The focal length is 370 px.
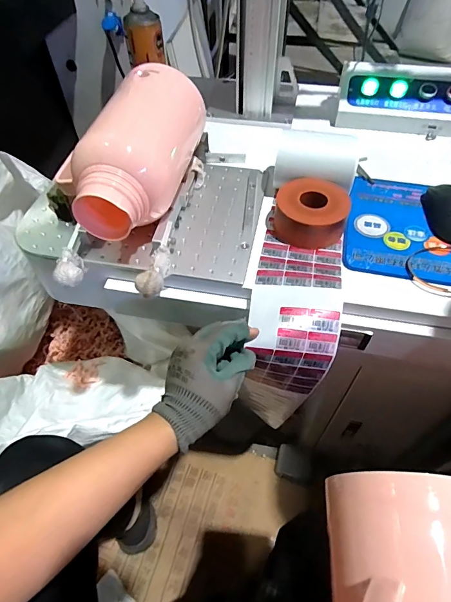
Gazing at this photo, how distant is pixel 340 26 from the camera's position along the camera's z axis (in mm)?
1981

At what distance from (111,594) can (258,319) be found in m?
0.684

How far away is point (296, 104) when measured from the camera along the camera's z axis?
755 mm

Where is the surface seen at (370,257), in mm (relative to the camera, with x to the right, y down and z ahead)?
(194, -58, 500)

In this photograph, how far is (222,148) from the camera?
644 mm

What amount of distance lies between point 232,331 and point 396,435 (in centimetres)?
52.7

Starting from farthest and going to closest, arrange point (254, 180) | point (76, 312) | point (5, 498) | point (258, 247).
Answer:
point (76, 312) → point (254, 180) → point (258, 247) → point (5, 498)

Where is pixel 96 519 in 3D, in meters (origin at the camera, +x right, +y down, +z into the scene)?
(-0.117, 0.198, 0.341)

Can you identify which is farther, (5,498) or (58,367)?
(58,367)

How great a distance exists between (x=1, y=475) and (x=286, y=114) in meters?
0.741

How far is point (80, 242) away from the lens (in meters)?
0.499

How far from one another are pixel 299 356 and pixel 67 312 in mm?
822

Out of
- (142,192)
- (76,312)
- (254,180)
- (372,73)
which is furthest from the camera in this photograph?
(76,312)

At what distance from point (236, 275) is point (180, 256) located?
3.18 inches

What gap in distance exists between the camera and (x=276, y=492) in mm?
850

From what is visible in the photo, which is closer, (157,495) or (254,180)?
(254,180)

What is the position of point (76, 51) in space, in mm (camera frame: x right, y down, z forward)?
(-472, -788, 1186)

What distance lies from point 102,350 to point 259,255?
0.676m

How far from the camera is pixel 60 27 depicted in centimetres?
112.7

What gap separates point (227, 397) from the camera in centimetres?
40.1

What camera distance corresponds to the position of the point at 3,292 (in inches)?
30.62

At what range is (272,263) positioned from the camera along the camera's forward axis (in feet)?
1.623

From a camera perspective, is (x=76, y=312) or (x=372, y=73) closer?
(x=372, y=73)
